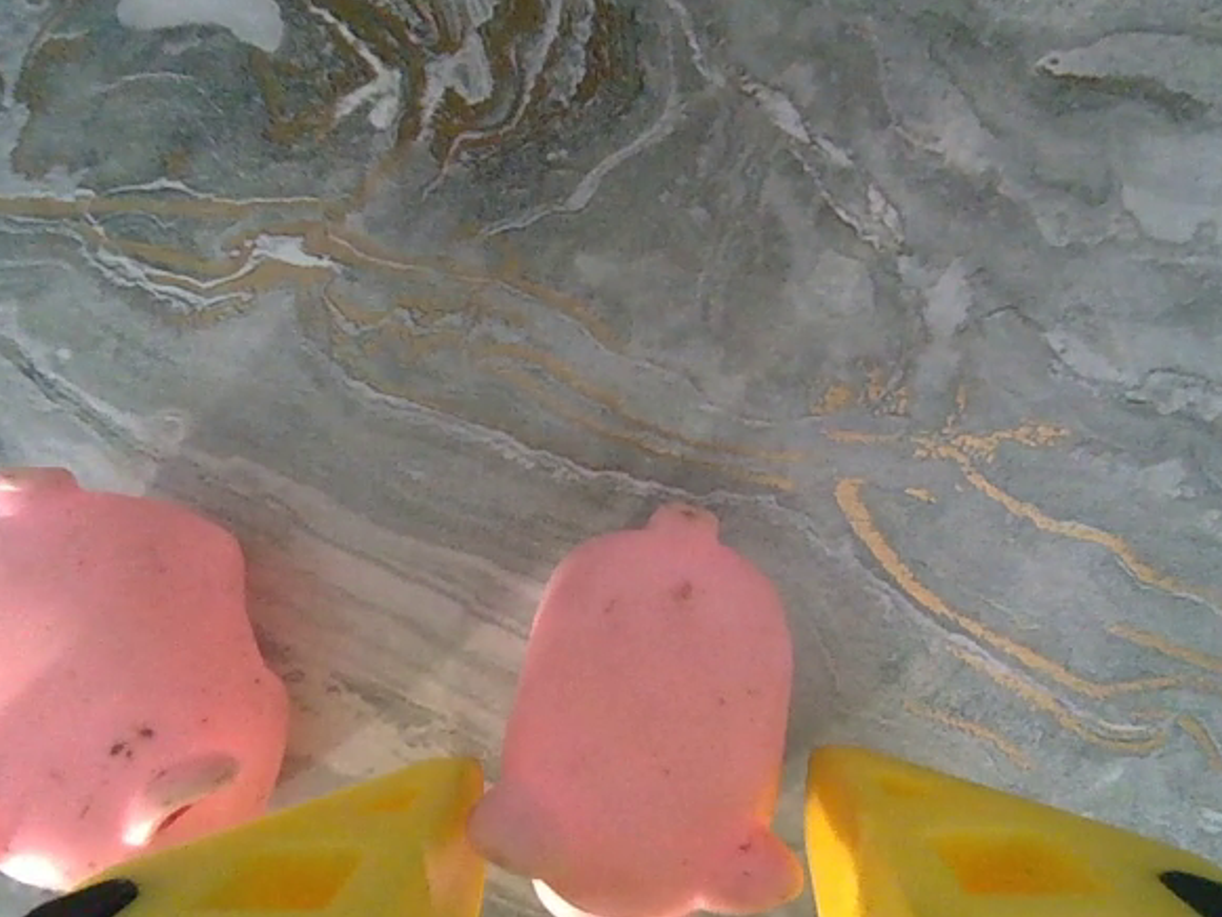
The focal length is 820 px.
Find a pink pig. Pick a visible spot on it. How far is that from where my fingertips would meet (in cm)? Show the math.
Where the fingertips would meet: at (647, 791), depth ≈ 9.3 cm
Pink pig: at (632, 800), depth ≈ 8.0 cm
Ahead = object depth − fingertip depth = 8.0 − 9.3 = -1.3 cm
Right of the fingertips ≈ -0.2 cm
Down from the fingertips ≈ -0.4 cm
Straight-line distance = √(ahead² + right² + down²) = √((-1.3)² + (-0.2)² + (-0.4)²) = 1.4 cm
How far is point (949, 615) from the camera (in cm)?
10.5
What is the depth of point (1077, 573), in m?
0.105
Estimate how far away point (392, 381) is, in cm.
10.6
